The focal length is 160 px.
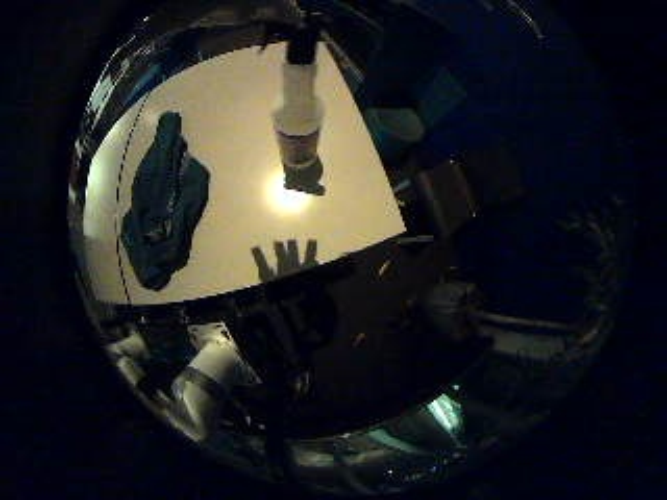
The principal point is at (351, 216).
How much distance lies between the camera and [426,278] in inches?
50.30

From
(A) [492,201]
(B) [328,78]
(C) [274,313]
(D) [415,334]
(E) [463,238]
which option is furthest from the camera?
(E) [463,238]

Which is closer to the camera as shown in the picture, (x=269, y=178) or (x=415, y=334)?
(x=269, y=178)

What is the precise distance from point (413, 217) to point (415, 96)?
1.06 meters

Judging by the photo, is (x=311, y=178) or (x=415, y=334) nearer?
(x=311, y=178)

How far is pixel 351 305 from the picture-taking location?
1.03 m

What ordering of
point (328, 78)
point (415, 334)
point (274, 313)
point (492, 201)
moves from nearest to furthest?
point (328, 78) → point (274, 313) → point (492, 201) → point (415, 334)

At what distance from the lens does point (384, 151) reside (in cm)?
115.9

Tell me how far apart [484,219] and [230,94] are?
67.85 inches

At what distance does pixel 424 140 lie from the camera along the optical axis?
1.29 m

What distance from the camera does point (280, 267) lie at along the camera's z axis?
0.27m

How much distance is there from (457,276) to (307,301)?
1.45 metres

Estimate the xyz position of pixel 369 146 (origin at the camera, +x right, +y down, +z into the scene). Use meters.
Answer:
(0.042, -0.157, 0.385)

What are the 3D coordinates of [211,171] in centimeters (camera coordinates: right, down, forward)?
(-30.8, -7.9, 25.9)

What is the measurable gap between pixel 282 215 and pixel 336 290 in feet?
3.03

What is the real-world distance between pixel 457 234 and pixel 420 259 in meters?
0.51

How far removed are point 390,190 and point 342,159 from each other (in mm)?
136

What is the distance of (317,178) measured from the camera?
1.074 ft

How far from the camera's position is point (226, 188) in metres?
0.26

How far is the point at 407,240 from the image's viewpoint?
108.6 cm

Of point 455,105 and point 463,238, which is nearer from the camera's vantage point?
point 455,105

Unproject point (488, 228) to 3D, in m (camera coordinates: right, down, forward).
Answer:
(1.155, 0.170, 1.070)

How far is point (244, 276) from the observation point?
0.24 m
